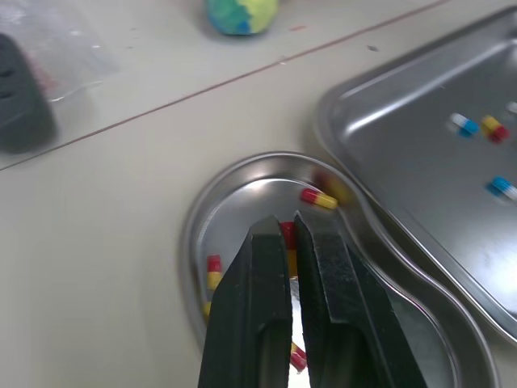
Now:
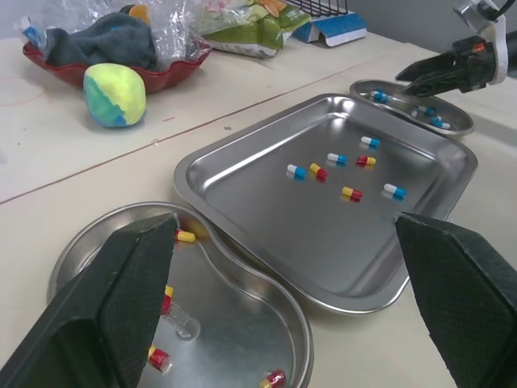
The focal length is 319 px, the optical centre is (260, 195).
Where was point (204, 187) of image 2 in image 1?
[347, 135]
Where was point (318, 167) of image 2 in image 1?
[497, 123]
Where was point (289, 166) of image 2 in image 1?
[456, 117]
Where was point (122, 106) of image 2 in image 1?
[250, 8]
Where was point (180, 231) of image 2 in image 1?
[319, 193]
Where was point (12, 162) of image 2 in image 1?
[124, 72]
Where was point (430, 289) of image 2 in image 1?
on the gripper
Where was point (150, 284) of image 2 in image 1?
on the gripper
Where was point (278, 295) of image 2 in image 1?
[451, 313]
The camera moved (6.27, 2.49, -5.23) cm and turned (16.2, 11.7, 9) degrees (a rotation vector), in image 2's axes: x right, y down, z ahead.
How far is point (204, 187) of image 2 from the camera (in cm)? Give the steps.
Same point in image 1: (347, 135)
Lens distortion: small
Without the rotation = (347, 135) rotated by (-16.2, -11.7, -9) degrees = (276, 219)
Shift in x = 276 - 204 = 72 px
Pixels from centre = 276 - 260 = 16 px
Depth = (focal length * move right - pixels from centre * move ahead) / shift = (319 * 6.27 - 16 * (-5.23)) / 72 = (2000.13 - (-83.68)) / 72 = 2083.81 / 72 = 28.9 cm
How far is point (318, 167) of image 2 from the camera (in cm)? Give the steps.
Same point in image 1: (497, 123)
Lens distortion: small
Without the rotation = (497, 123) rotated by (-16.2, -11.7, -9) degrees = (397, 191)
Shift in x = 397 - 318 = 79 px
Pixels from centre = 397 - 260 = 137 px
Depth = (focal length * move right - pixels from centre * move ahead) / shift = (319 * 6.27 - 137 * (-5.23)) / 79 = (2000.13 - (-716.51)) / 79 = 2716.64 / 79 = 34.4 cm
